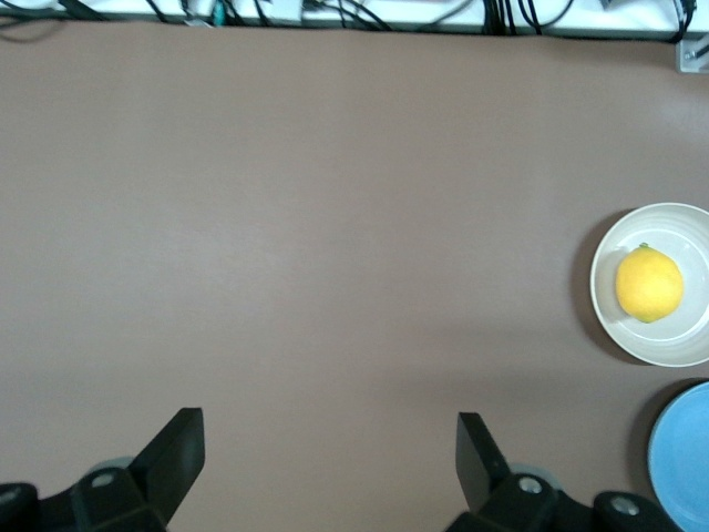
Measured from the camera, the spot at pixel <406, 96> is 54.4 cm away.
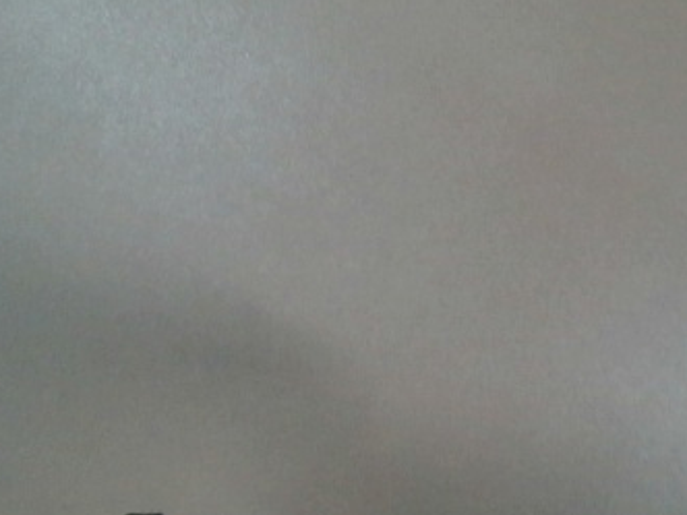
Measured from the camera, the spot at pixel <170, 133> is 25.6 cm away.
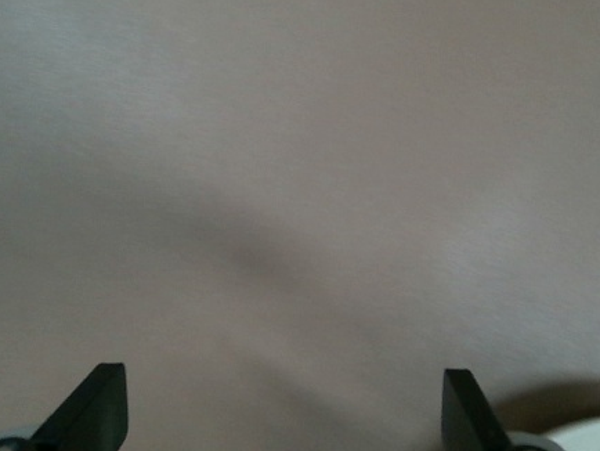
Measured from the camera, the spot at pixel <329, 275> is 24.9 cm away.
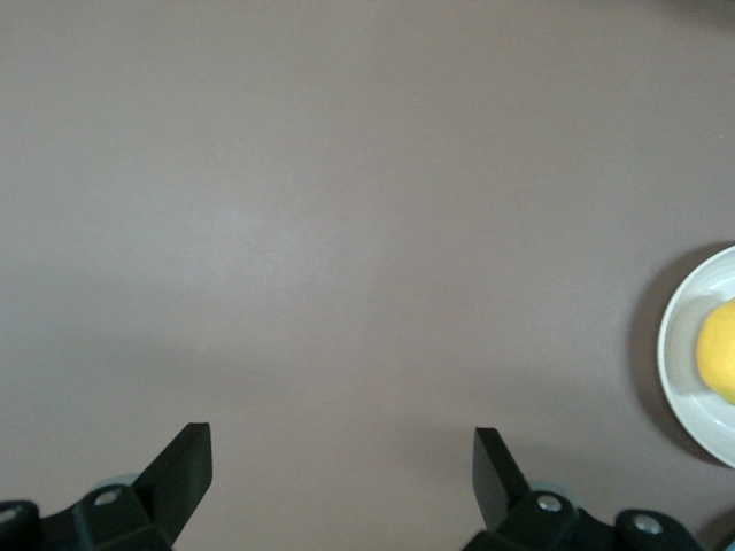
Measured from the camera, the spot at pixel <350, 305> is 41.0 cm away.
